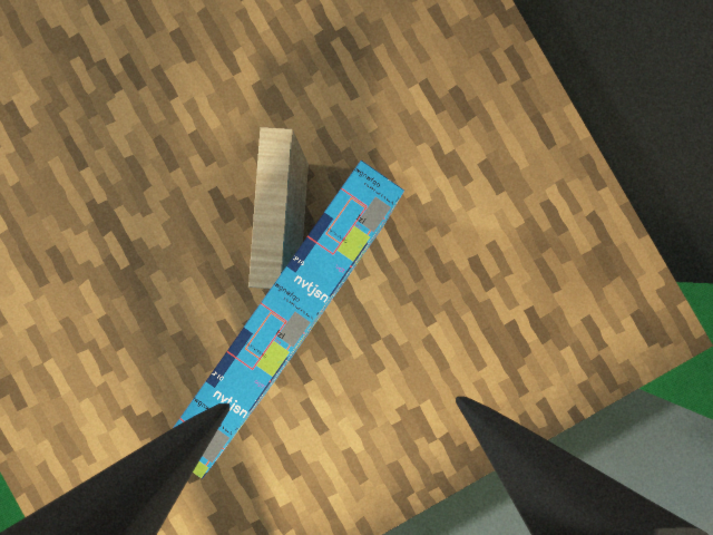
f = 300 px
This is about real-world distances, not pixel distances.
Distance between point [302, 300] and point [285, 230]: 4 inches
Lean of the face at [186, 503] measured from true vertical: 90°
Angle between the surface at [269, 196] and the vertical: 90°
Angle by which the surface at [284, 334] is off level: 0°
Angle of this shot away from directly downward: 1°
